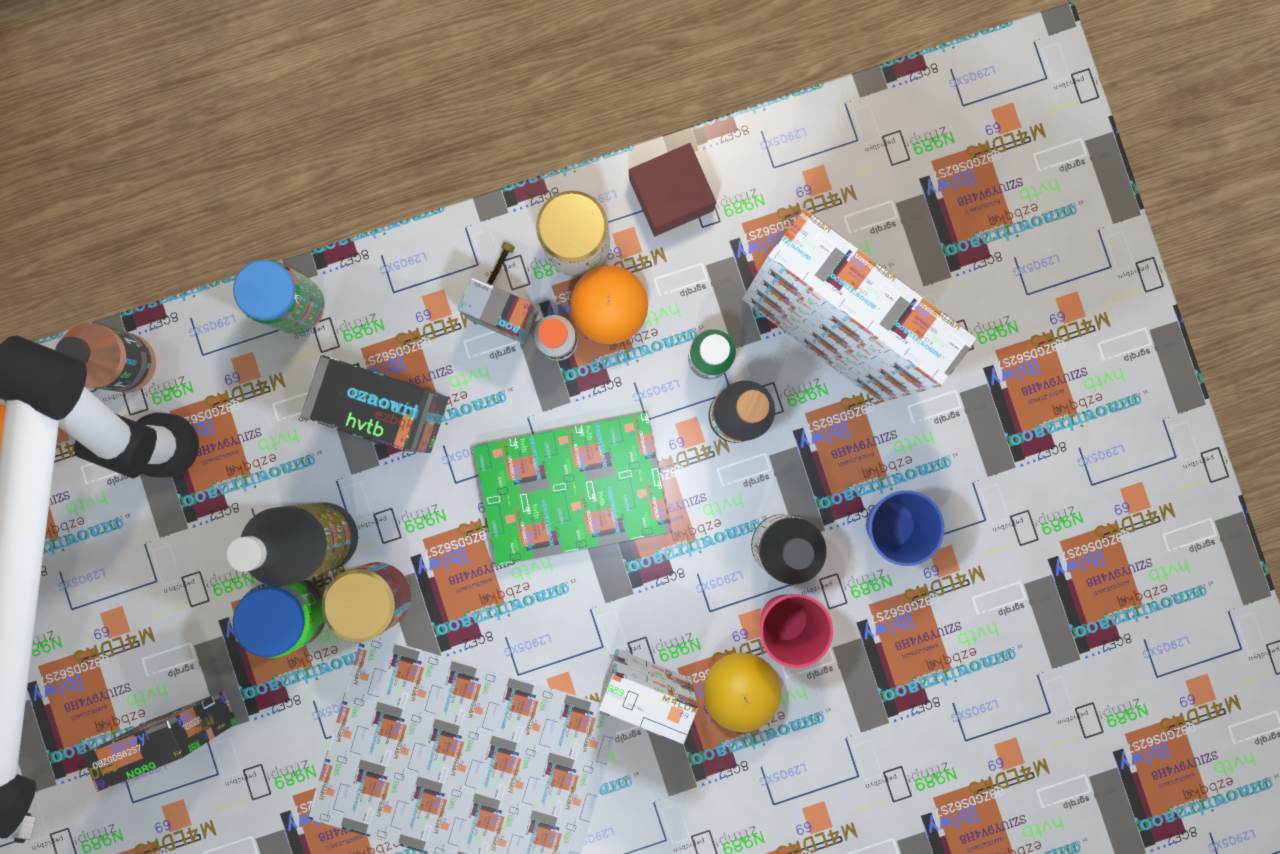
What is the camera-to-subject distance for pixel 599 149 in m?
2.15

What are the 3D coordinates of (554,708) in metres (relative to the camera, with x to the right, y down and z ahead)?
(-0.093, 0.307, 1.488)

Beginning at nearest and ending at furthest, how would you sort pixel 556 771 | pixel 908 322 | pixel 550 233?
1. pixel 908 322
2. pixel 550 233
3. pixel 556 771

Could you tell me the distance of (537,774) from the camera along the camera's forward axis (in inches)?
58.50

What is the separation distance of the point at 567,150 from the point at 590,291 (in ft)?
2.56

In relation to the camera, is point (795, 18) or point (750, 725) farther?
point (795, 18)

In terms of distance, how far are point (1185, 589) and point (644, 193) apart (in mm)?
732

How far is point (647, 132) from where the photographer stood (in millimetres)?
2150

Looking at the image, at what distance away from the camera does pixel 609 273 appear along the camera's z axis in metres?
1.44

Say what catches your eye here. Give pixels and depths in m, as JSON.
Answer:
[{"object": "box", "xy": [498, 310], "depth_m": 1.401}]

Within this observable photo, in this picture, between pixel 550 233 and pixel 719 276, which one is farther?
pixel 719 276

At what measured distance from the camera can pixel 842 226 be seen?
59.22 inches

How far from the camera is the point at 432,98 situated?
215.2cm

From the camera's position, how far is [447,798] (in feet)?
4.87

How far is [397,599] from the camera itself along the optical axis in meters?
1.41

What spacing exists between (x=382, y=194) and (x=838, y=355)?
1005 millimetres

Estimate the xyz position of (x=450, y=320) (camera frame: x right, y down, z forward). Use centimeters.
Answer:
(-20.9, -11.7, 150.1)

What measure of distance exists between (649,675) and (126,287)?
1208 mm
